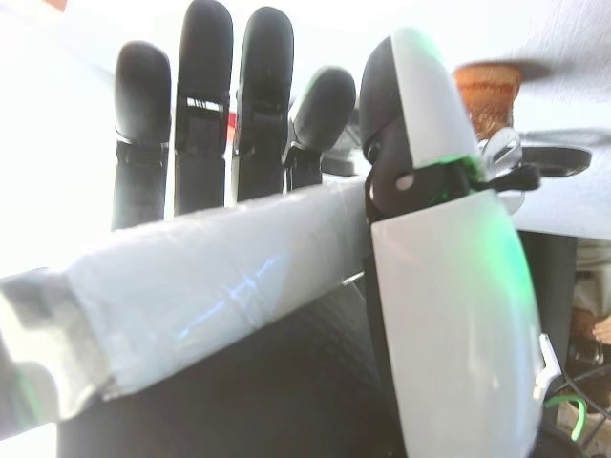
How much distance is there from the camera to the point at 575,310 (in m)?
0.98

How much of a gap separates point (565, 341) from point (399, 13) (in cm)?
114.9

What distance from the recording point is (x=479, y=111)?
169mm

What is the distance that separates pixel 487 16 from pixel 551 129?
0.412 feet

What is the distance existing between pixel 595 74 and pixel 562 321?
1042mm

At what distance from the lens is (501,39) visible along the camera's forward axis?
0.472 feet

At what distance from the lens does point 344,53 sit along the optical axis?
181 mm

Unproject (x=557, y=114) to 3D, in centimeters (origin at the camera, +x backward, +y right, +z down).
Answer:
(-19.3, 16.7, -8.7)

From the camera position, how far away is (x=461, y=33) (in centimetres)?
14.7

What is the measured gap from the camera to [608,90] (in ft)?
0.52

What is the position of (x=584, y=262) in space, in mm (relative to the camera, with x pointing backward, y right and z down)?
(-937, 899, 55)

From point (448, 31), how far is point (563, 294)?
108.6cm

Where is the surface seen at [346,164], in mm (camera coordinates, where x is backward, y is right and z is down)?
(-325, 42, -87)

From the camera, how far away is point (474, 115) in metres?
0.17

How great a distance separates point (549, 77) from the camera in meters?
0.16

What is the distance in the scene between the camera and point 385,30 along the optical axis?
0.507 feet
